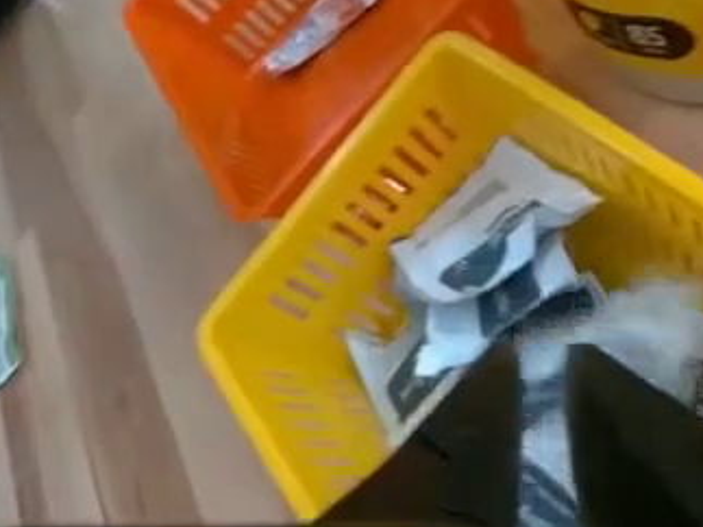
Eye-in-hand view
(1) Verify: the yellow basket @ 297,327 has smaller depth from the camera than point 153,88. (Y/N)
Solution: Y
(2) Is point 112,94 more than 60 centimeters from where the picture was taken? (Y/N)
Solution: N
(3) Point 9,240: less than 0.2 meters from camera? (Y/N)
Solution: N
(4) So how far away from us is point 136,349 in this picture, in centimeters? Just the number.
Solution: 32.3
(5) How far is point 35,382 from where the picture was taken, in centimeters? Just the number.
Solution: 35.9
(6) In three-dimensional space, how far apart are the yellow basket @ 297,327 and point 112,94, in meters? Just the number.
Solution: 0.255
